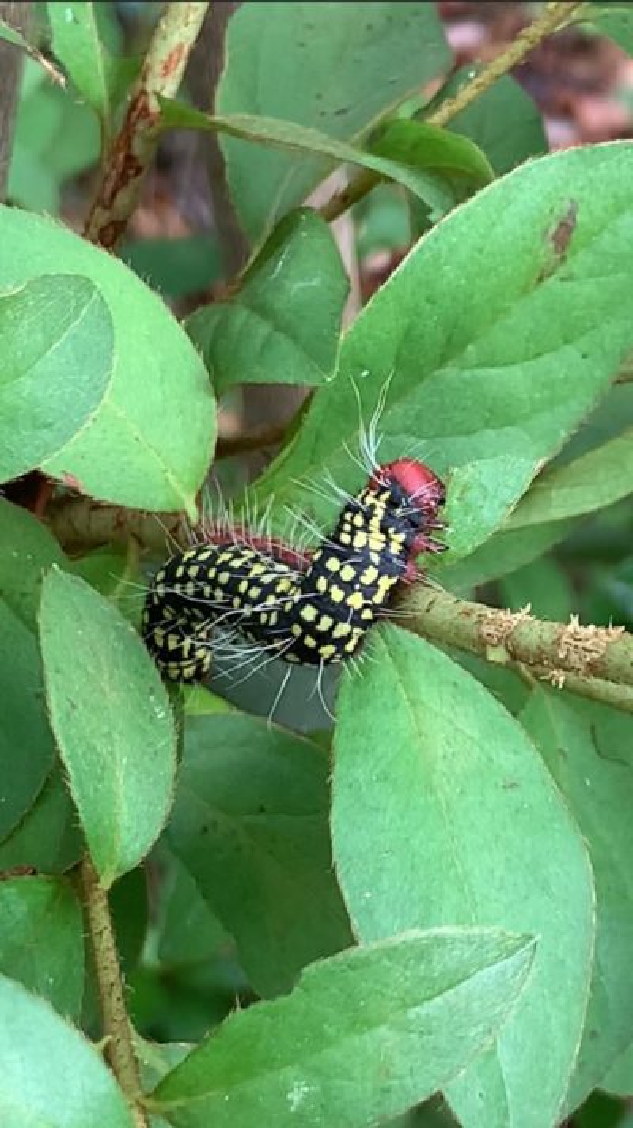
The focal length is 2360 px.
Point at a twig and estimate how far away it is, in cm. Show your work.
Position in the image: (111, 992)
Edge pixels: (86, 856), (136, 1125)
Size in the image = √((136 − 86)² + (1125 − 856)²) = 274 px
True size ≈ 3.2 cm
Distance from the camera = focal length × true size ÷ size in the image = 2360 × 3.2 ÷ 274 = 27.6 cm
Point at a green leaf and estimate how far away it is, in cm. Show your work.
Position in the image: (353, 1033)
Edge pixels: (166, 1112), (530, 961)
Size in the image = √((530 − 166)² + (1112 − 961)²) = 394 px
True size ≈ 4.1 cm
Distance from the camera = focal length × true size ÷ size in the image = 2360 × 4.1 ÷ 394 = 24.6 cm
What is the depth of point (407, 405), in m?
0.31
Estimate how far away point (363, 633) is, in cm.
30.0
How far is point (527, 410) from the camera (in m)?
0.30
